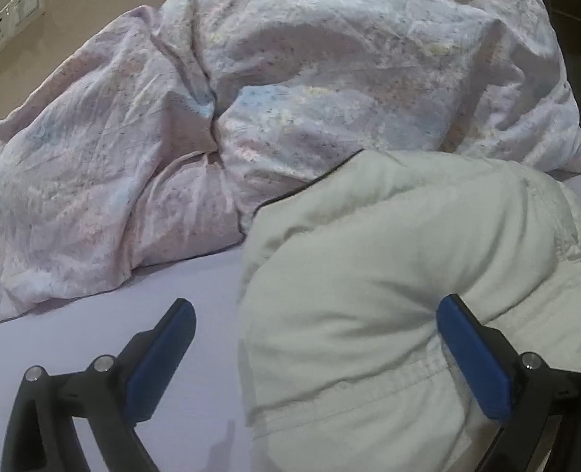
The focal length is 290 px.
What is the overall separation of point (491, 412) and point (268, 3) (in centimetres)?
37.5

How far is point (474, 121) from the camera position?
0.947ft

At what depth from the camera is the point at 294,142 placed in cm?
29.2

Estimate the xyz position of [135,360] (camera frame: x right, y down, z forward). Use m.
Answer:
(-0.047, 0.038, 0.075)

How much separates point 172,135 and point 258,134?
0.343 ft

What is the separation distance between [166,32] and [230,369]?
0.368 meters

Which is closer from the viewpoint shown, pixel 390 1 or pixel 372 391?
pixel 372 391

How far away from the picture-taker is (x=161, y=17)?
0.274m

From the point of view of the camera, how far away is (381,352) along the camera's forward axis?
0.119 m

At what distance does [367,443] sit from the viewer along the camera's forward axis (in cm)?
9.7

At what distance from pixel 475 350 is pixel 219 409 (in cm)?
17.4

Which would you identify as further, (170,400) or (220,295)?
(220,295)

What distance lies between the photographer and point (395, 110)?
285 mm

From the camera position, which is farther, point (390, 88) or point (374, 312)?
point (390, 88)

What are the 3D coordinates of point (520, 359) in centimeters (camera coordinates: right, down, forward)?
(6.7, 3.9, 6.2)

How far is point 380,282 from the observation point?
129 millimetres

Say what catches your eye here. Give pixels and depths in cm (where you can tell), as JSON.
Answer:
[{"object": "pale grey padded jacket", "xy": [390, 266], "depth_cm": 13.0}, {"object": "socket plate", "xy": [17, 18]}, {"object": "lilac bed sheet", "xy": [195, 374], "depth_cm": 20.7}, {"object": "crumpled floral duvet", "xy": [271, 99], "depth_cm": 29.5}]

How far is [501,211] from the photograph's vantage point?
0.132 m
